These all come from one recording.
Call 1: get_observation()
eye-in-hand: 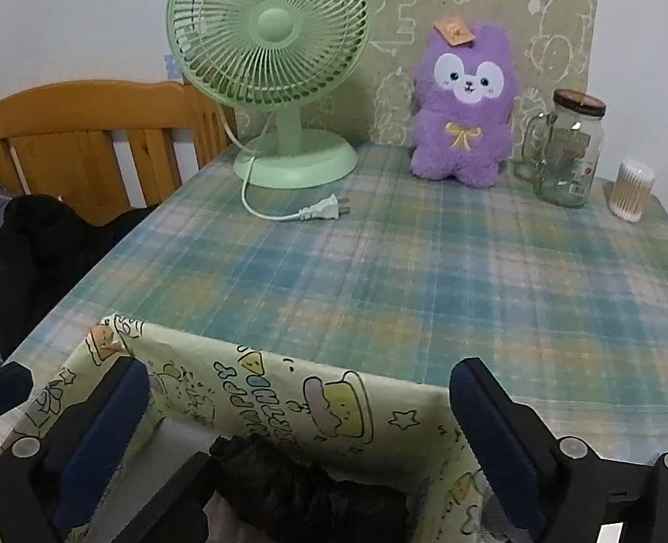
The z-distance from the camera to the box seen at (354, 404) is 17.4 cm.
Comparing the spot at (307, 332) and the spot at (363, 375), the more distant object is the spot at (307, 332).
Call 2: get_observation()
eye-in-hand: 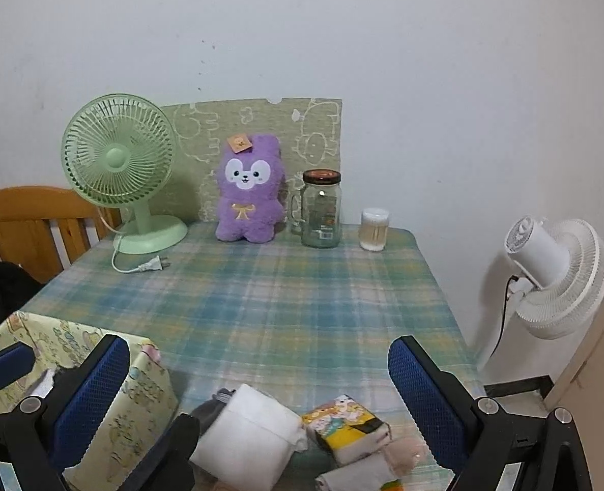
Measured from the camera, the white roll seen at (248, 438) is 21.1 cm away.
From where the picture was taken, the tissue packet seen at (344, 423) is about 22.9 cm away.
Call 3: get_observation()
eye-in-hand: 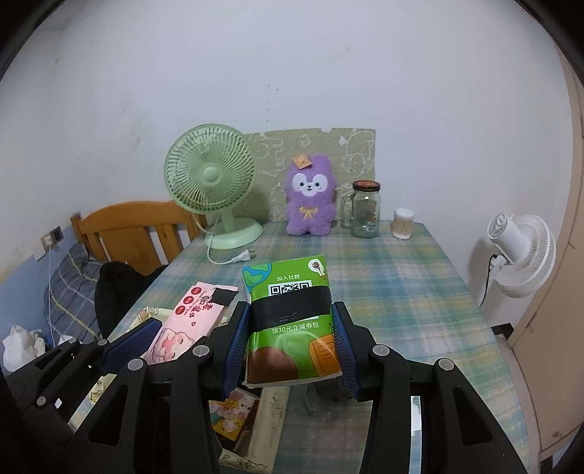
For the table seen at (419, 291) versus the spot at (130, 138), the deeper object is the spot at (130, 138).
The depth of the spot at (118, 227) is 79.5 cm.
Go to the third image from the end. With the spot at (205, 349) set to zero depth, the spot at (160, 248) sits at 22.5 cm.
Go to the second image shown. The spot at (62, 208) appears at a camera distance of 69.0 cm.
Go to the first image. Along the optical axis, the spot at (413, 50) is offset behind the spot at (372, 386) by 34.3 cm.
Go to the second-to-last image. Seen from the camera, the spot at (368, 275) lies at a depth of 52.5 cm.
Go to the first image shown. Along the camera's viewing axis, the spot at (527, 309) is 33.4 cm out.
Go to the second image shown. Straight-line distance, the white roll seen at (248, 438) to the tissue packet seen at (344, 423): 8.0 cm.
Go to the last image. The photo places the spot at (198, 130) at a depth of 40.1 cm.
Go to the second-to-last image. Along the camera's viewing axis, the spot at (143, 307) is 42.4 cm out.
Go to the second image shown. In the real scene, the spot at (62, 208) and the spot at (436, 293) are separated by 93.4 cm, point to point.
